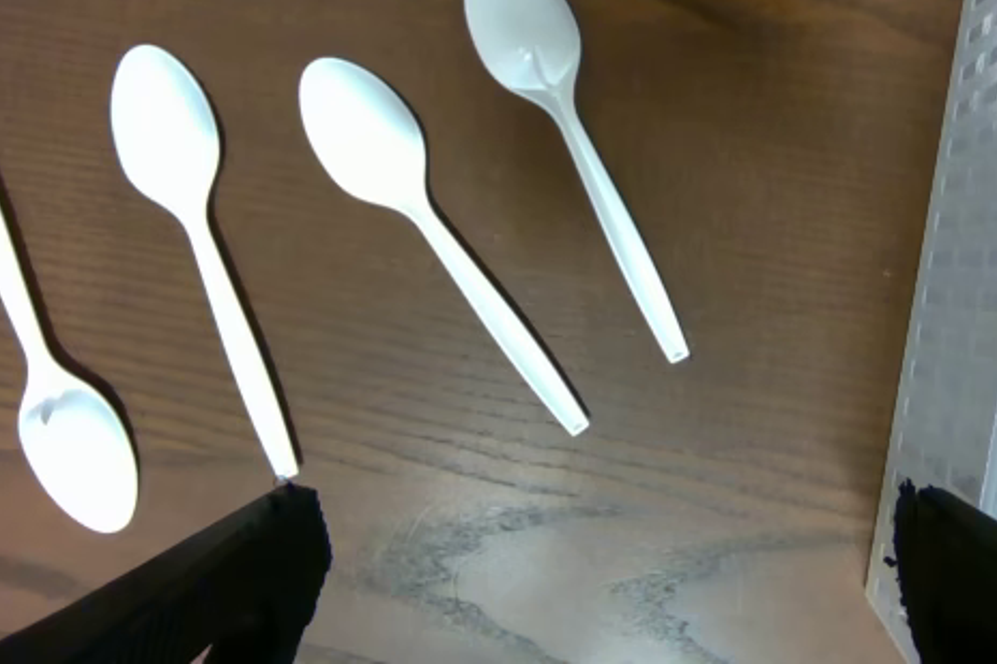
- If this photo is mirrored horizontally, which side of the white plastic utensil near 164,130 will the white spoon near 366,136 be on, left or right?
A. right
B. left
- B
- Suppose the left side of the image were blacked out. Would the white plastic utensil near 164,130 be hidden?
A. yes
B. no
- A
